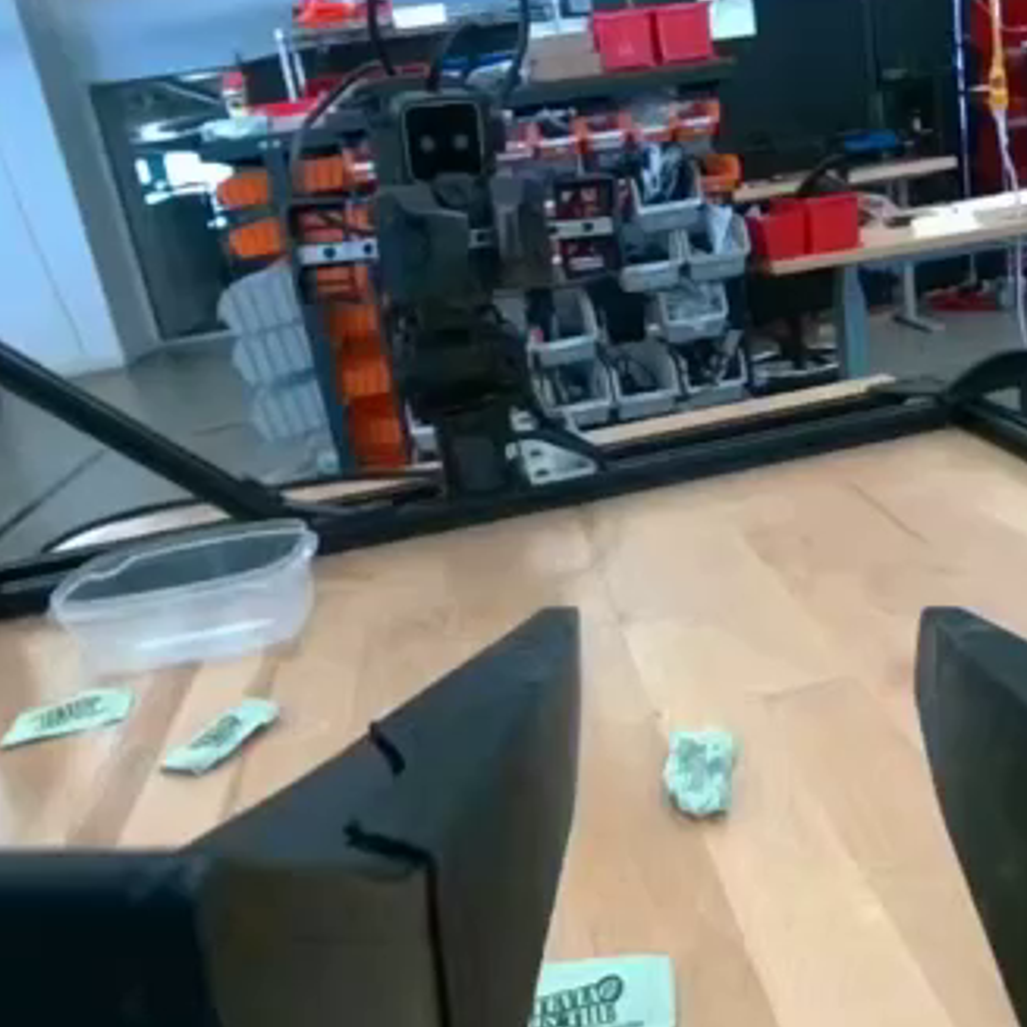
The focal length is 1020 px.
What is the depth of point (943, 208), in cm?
252.2
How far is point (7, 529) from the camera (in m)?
3.168
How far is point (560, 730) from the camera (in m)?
0.090
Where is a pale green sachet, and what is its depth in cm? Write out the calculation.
Location: (249, 717)
Opposite edges: (175, 771), (270, 704)
Span in the image = sqrt((270 - 175)^2 + (771 - 704)^2) = 116 px
True span ≈ 5.4 cm
Depth = focal length * true span / span in the image = 1020 * 5.4 / 116 = 47.5 cm
